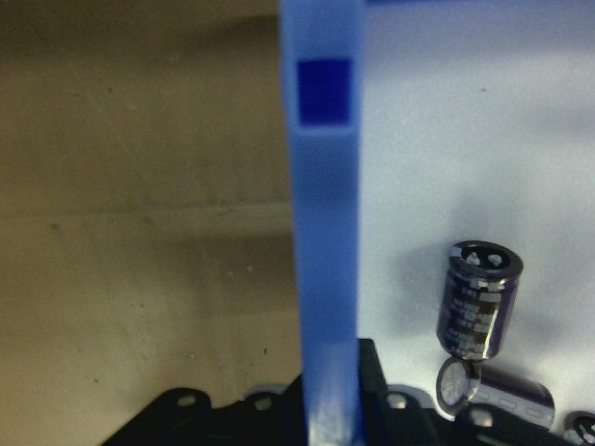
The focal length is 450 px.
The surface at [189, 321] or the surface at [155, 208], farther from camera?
the surface at [189, 321]
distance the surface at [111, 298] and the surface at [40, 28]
about 176 millimeters
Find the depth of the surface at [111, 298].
about 314 millimeters
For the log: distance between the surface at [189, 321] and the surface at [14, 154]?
about 156 millimeters
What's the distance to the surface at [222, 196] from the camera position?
about 275 millimeters
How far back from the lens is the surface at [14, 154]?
about 256 millimeters
